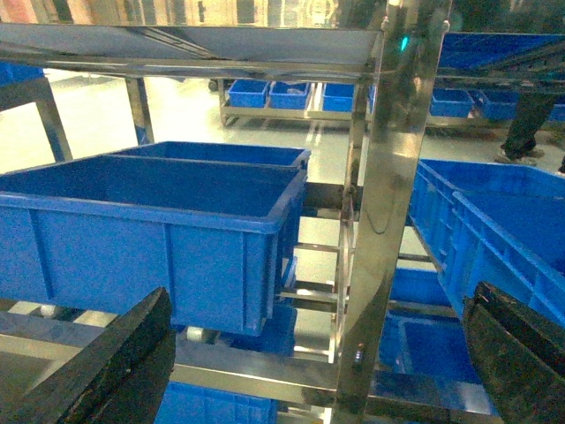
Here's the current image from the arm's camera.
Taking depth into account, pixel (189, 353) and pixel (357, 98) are 765 millimetres apart.
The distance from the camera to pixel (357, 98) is 950 millimetres.
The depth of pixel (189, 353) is 456 millimetres.
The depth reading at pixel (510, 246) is 408 millimetres.
